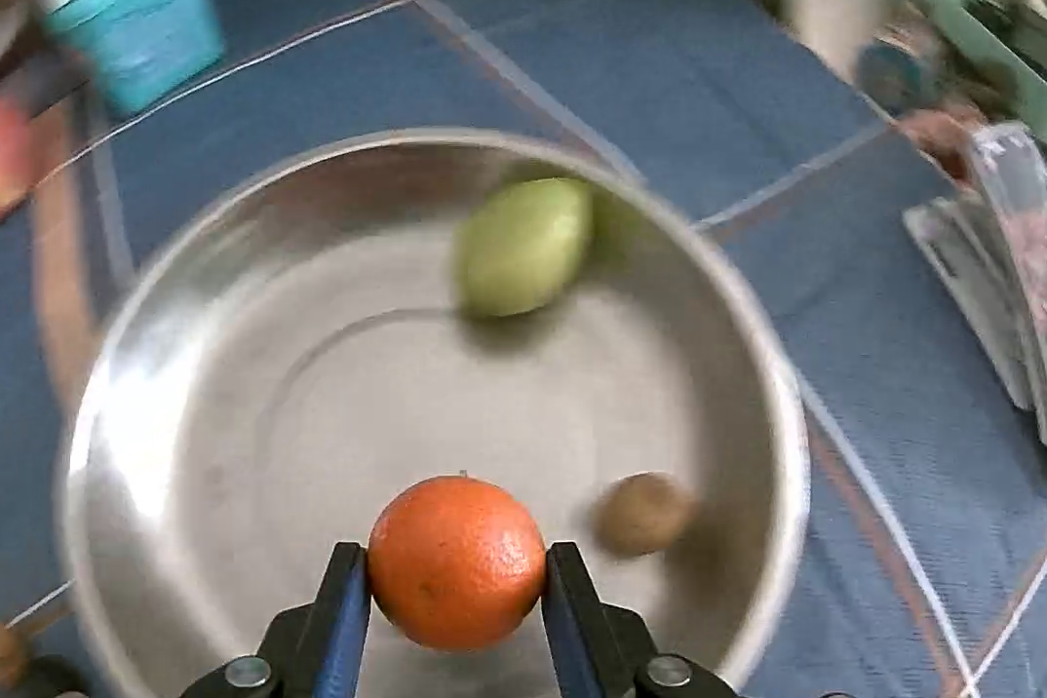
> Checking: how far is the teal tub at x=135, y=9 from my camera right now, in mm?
roughly 221 millimetres
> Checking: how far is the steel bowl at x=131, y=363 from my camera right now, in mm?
roughly 190 millimetres
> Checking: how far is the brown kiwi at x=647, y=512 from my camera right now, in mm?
roughly 165 millimetres
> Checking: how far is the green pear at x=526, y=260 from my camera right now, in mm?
roughly 185 millimetres
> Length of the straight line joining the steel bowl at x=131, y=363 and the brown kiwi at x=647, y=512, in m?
roughly 0.177 metres
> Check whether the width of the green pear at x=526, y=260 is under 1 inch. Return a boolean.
false
